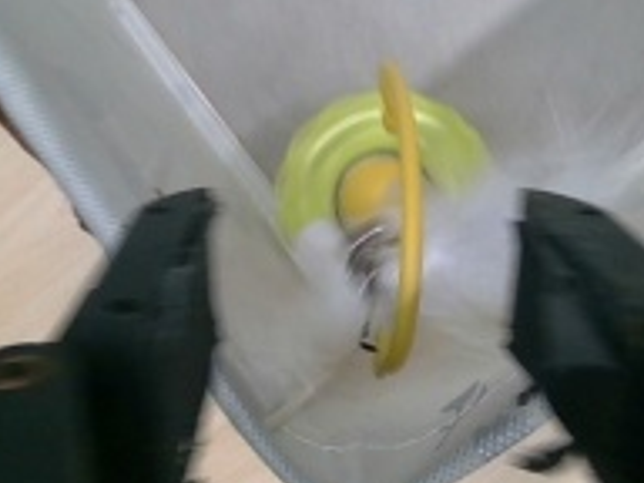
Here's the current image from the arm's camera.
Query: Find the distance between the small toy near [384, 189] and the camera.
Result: Depth: 30.0 centimetres.
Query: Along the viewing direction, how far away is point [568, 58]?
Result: Point [568, 58] sits about 31.2 centimetres away.
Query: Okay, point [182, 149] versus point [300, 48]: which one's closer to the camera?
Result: Point [182, 149] is the nearer one.
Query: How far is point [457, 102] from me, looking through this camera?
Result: Somewhere near 32.0 centimetres.
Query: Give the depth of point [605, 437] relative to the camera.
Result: Looks like 8.2 centimetres.
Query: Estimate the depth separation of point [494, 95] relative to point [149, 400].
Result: Around 24.2 centimetres, I think.
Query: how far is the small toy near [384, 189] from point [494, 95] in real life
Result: About 6.8 centimetres.
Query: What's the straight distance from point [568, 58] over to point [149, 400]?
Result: About 28.4 centimetres apart.
